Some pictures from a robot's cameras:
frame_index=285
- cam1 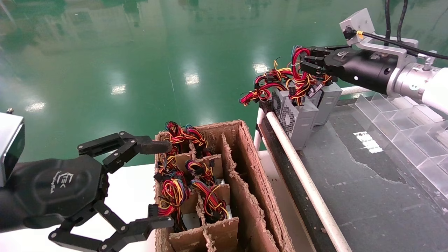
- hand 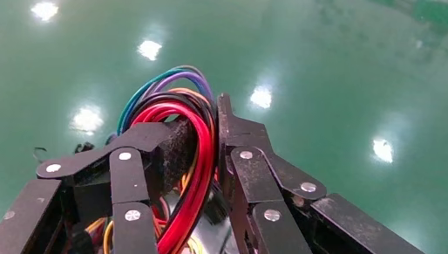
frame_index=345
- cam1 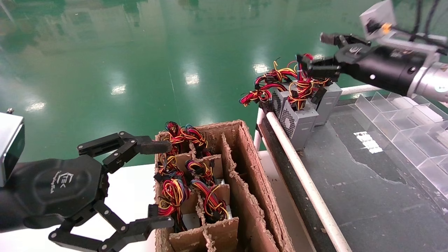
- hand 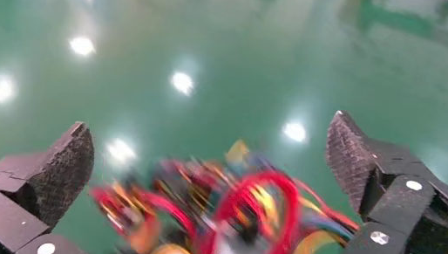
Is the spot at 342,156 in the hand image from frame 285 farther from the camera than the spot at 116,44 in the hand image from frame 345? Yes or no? no
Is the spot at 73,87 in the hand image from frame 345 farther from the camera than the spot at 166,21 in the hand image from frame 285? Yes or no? no
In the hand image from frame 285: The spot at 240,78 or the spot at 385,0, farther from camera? spot at 385,0
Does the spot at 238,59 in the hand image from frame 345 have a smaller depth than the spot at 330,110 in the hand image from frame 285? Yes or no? no
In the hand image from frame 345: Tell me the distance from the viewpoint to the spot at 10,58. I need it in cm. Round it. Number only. 205
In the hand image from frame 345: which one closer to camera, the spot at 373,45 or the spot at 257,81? spot at 257,81
